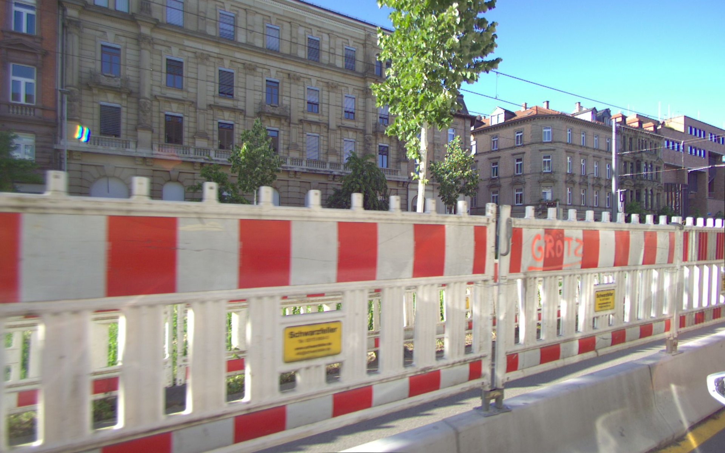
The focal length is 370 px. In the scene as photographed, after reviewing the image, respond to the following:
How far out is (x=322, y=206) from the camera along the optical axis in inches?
1202

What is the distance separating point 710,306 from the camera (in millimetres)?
3532

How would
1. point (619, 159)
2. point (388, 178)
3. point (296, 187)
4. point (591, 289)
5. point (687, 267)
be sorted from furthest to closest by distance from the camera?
1. point (619, 159)
2. point (388, 178)
3. point (296, 187)
4. point (591, 289)
5. point (687, 267)

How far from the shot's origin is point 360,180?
86.1 feet

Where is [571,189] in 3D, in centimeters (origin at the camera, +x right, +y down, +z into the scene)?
(2649, -491, 4773)

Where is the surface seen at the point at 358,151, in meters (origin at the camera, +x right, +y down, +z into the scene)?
(-0.58, -6.53, 32.41)

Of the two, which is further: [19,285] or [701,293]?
[701,293]

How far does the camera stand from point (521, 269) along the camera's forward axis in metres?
2.15

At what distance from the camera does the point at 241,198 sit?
23.1 m

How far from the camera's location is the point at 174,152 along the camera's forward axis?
80.6ft

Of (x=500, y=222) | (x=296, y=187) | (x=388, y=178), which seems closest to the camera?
(x=296, y=187)

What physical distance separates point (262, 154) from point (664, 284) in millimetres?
12212

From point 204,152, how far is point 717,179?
92492 mm

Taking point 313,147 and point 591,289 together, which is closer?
point 591,289

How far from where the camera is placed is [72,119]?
72.5 feet

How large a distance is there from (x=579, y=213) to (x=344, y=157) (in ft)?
113

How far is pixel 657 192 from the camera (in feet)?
195

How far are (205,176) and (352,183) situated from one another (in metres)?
10.3

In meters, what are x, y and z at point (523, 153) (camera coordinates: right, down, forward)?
(20.34, -9.40, 47.63)

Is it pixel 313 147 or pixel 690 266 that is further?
pixel 313 147

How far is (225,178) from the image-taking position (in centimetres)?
2174

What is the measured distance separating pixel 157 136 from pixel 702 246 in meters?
27.9

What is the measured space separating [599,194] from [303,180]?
42587 mm
